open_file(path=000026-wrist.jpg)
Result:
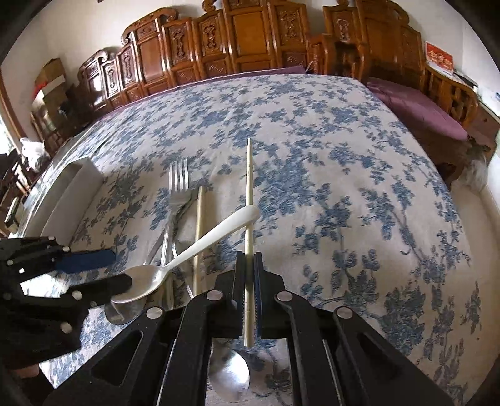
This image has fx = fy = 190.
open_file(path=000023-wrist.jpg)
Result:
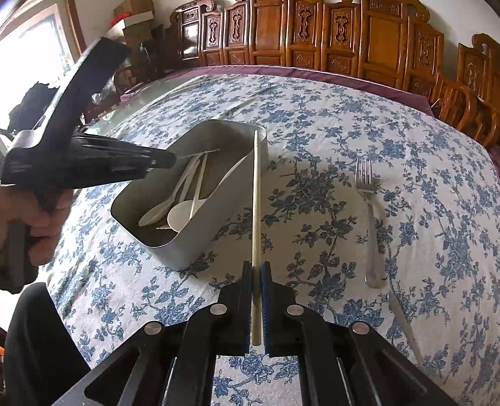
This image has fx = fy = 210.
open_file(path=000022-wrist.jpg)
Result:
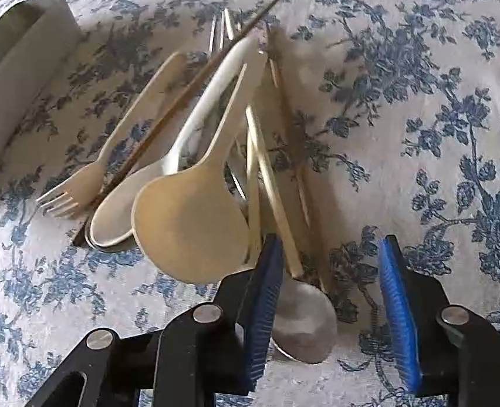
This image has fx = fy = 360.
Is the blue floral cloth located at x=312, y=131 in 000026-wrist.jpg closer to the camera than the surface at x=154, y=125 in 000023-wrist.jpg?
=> Yes.
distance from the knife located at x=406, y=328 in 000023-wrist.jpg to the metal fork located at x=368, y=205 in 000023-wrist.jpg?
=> 15.4 cm.
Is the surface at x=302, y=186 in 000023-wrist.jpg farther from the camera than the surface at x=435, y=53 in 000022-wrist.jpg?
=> Yes.
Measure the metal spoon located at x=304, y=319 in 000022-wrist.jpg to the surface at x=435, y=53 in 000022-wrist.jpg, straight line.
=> 19.5 cm.
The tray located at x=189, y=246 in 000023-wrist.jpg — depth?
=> 19.4 cm.
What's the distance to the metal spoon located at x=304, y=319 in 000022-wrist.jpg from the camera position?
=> 14.1 cm.
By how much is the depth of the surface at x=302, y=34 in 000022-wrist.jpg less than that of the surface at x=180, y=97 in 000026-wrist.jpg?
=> 21.0 cm.
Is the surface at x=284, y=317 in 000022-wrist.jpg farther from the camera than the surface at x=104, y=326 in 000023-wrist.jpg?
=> No.
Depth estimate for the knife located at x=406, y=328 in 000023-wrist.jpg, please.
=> 13.3 cm.
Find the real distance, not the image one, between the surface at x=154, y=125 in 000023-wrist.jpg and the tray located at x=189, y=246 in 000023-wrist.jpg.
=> 40.1 cm.
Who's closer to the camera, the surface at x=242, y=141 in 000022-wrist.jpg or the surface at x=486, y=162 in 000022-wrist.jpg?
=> The surface at x=486, y=162 in 000022-wrist.jpg.
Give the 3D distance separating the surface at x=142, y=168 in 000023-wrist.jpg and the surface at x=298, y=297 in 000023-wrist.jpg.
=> 17.6 cm.
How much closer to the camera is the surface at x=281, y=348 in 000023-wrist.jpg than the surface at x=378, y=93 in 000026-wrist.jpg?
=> 43.9 cm.
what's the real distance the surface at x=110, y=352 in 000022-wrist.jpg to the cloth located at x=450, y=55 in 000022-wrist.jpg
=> 25.2 cm.
